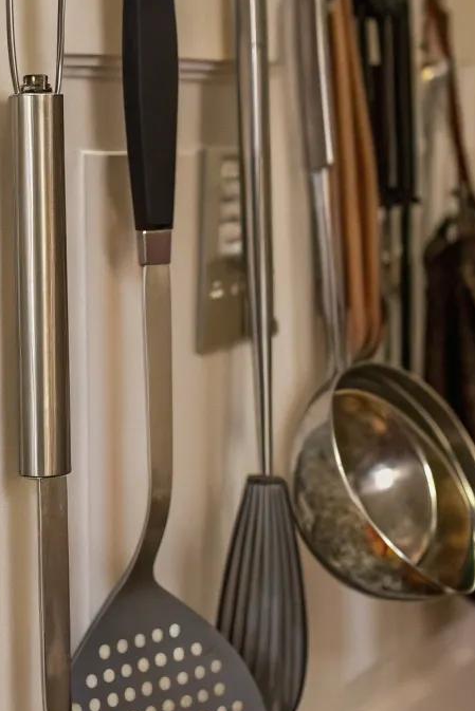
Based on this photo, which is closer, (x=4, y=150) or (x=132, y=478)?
(x=4, y=150)

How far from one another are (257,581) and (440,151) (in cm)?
46

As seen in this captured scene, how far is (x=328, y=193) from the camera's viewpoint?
92cm

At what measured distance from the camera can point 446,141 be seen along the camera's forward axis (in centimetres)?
117

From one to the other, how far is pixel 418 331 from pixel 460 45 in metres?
0.26

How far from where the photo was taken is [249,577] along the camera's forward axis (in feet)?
2.83

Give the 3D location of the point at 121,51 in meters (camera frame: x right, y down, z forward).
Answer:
(-0.07, -0.17, 0.76)

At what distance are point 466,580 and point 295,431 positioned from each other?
15cm

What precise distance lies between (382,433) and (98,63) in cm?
37

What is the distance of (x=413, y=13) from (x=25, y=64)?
0.49 m

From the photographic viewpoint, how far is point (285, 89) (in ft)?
3.05

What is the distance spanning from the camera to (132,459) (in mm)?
815

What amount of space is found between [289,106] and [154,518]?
1.04ft

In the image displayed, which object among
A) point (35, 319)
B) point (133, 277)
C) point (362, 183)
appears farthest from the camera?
point (362, 183)

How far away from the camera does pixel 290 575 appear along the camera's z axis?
0.87 m

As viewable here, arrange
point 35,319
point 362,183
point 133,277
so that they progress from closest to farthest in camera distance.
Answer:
1. point 35,319
2. point 133,277
3. point 362,183

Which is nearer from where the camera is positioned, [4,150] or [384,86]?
[4,150]

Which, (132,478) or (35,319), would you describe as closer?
(35,319)

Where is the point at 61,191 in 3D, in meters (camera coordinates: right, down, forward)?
(-0.09, -0.08, 0.67)

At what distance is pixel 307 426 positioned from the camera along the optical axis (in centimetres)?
94

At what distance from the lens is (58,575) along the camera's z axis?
701 mm

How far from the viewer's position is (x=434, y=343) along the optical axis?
3.55ft

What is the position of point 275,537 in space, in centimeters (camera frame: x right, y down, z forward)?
(2, 11, 86)
